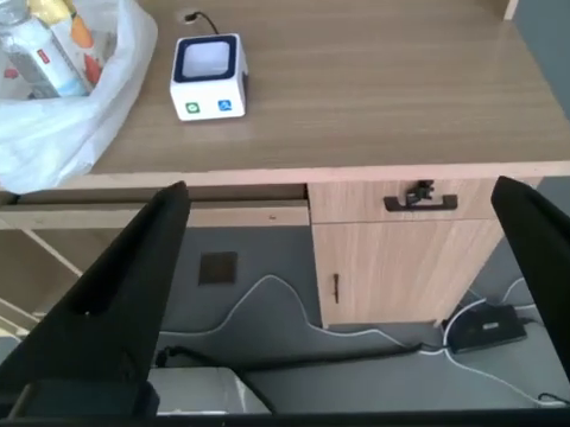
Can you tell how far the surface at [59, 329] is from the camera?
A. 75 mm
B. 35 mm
A
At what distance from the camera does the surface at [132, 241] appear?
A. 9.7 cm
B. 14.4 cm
A
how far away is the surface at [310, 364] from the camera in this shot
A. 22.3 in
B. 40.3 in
B
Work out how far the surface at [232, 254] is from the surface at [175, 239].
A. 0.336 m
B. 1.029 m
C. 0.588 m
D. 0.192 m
B
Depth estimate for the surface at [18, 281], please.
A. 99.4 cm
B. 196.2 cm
A
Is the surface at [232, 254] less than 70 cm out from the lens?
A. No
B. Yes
A
